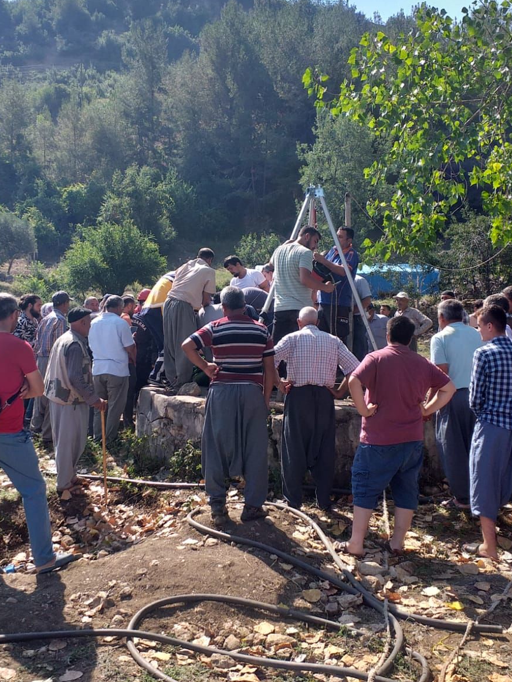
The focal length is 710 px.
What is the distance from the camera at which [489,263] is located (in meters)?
18.9

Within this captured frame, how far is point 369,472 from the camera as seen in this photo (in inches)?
219

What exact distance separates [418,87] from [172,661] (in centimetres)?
575

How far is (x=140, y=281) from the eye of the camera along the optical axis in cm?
3150

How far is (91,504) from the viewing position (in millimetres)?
7436

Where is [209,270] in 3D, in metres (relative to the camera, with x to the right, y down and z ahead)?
(-0.57, -0.86, 8.61)

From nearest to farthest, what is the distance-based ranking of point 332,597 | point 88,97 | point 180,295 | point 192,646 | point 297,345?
point 192,646 → point 332,597 → point 297,345 → point 180,295 → point 88,97

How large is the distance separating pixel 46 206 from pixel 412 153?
144 feet

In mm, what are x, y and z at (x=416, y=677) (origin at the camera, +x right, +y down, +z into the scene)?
(908, 1904, 4122)

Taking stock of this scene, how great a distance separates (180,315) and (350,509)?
124 inches

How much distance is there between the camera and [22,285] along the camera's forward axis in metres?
33.8

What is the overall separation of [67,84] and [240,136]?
3908 cm

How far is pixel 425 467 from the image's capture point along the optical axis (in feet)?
24.0

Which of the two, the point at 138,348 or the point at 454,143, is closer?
the point at 454,143

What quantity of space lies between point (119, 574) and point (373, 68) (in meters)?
5.48

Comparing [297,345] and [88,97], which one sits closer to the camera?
[297,345]

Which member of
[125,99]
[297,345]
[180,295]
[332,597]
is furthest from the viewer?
[125,99]

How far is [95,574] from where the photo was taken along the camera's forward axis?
211 inches

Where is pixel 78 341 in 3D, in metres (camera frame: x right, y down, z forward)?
(-1.74, 0.00, 6.92)

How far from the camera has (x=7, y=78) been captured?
7590 centimetres

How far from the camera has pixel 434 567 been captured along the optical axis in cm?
563

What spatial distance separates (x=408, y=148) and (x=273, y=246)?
26.9m

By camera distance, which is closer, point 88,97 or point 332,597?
point 332,597
